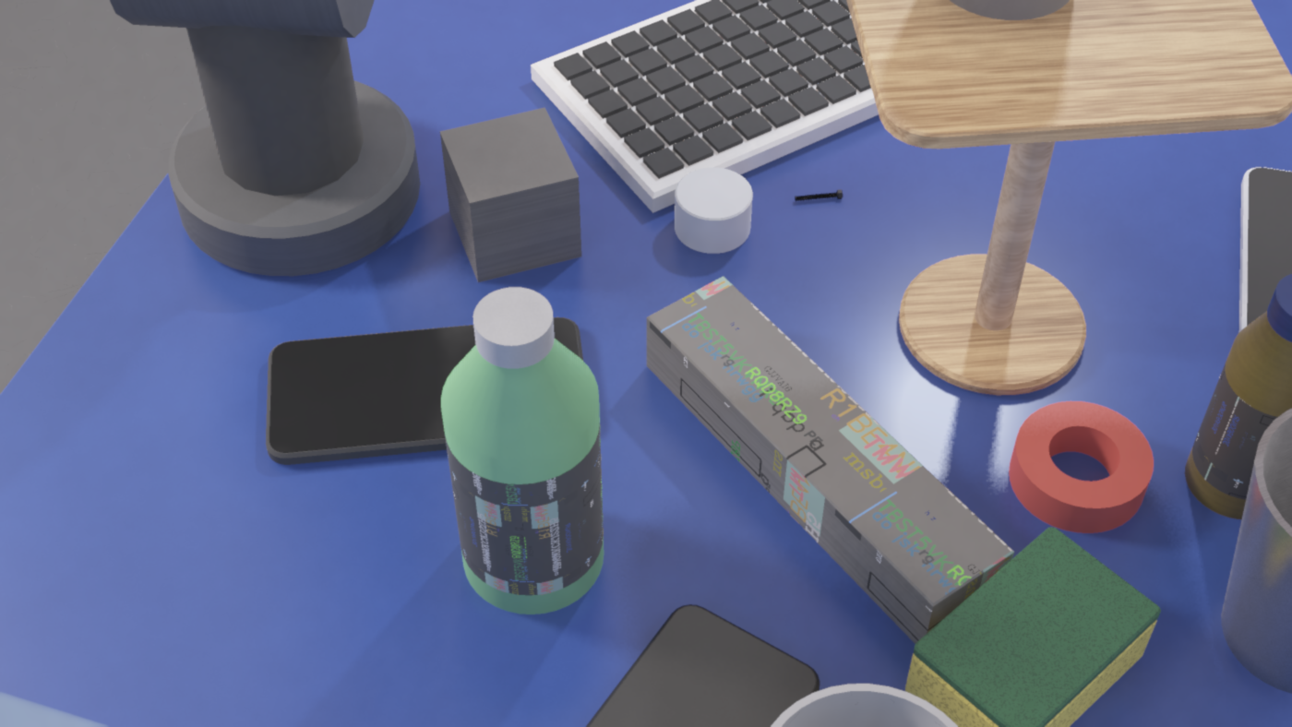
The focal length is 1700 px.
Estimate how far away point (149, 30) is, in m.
2.48
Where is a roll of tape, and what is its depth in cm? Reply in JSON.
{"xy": [1069, 493], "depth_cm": 75.5}
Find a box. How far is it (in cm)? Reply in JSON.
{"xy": [823, 458], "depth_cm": 74.6}
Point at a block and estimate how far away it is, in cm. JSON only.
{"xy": [512, 194], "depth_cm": 83.0}
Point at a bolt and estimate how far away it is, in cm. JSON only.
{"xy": [820, 196], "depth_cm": 90.5}
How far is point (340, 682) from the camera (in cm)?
71.3
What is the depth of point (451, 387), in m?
0.67
